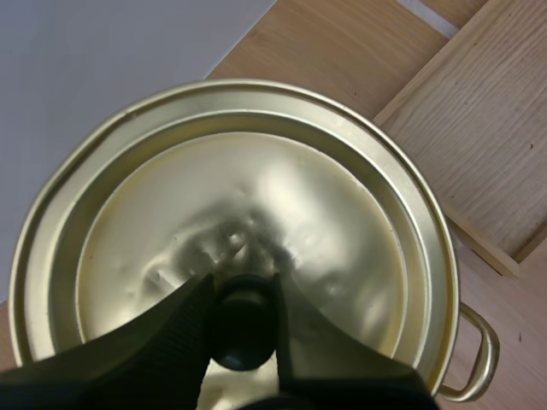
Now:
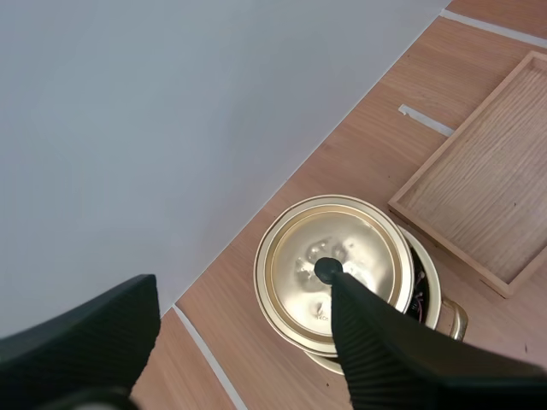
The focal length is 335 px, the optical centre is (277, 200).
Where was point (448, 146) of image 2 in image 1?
[450, 51]
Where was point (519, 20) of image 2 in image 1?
out of view
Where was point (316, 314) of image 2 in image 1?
hidden
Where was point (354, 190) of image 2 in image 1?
hidden
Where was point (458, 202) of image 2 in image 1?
[456, 140]
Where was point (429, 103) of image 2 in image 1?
out of view
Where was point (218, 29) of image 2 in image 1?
out of view
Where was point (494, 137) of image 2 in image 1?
[514, 41]
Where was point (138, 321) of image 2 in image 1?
on the gripper
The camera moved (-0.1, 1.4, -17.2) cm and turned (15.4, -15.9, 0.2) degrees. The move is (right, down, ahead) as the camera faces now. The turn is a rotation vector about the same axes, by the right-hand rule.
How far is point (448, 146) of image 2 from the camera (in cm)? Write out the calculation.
In image 1: (450, 51)
Lens distortion: small
Corrected for the turn = (450, 51) rotated by (-15.4, 15.9, -0.2) degrees = (567, 130)
Parallax in x = 567 - 448 = 119 px
Pixels from centre = 567 - 277 = 290 px
Depth = (focal length * move right - pixels from centre * move ahead) / parallax = (335 * (-0.1) - 290 * (-17.2)) / 119 = (-33.5 - (-4988)) / 119 = 4954.5 / 119 = 41.6 cm
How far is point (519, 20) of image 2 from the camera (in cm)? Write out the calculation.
In image 1: out of view, so can't triangulate
Estimated depth: about 45.5 cm
